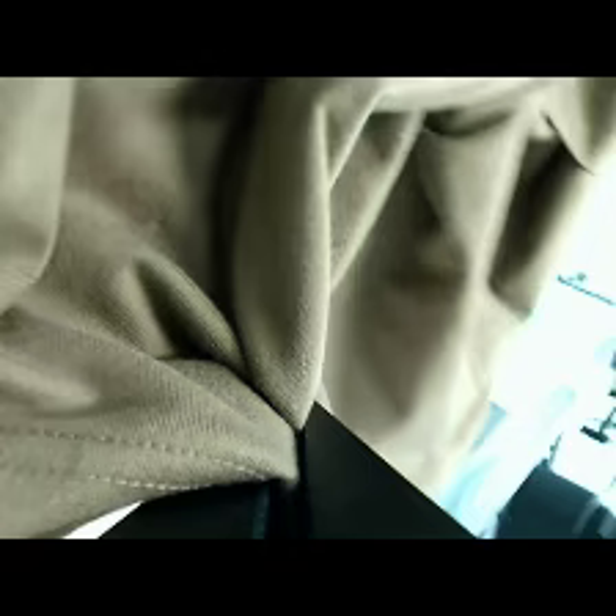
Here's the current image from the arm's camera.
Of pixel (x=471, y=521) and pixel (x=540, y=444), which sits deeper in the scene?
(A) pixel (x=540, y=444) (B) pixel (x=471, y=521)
(A)

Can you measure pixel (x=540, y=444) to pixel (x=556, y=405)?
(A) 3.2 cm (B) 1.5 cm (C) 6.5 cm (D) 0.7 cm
(C)

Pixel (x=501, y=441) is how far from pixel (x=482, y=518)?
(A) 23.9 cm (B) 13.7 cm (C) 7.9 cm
(C)

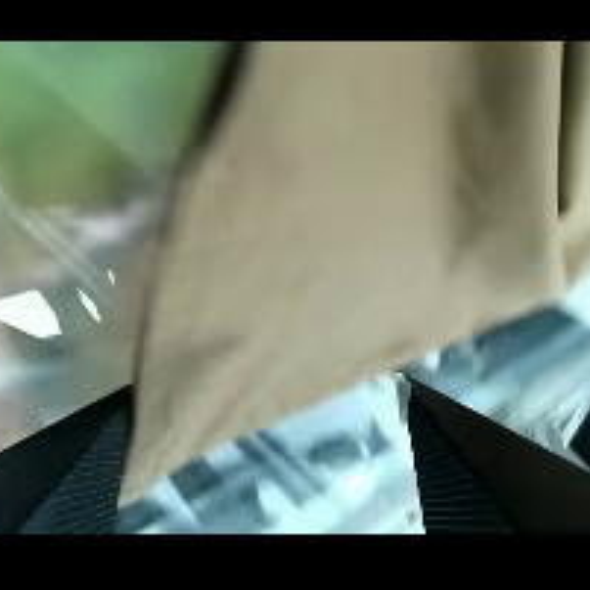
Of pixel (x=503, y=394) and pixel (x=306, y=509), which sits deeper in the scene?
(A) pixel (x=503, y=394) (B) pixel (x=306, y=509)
(A)

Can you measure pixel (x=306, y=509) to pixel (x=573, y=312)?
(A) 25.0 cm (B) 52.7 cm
(A)

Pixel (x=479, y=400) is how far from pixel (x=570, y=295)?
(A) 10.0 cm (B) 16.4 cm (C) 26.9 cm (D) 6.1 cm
(A)

